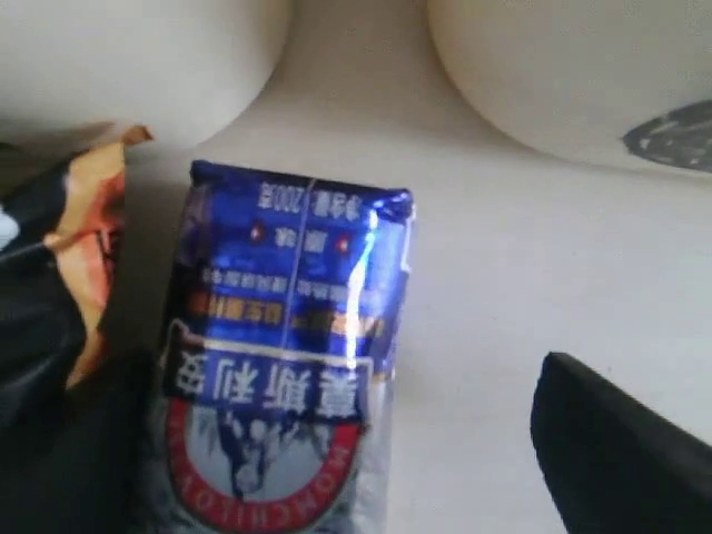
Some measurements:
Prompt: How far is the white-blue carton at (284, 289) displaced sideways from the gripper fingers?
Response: It comes to 12 mm left.

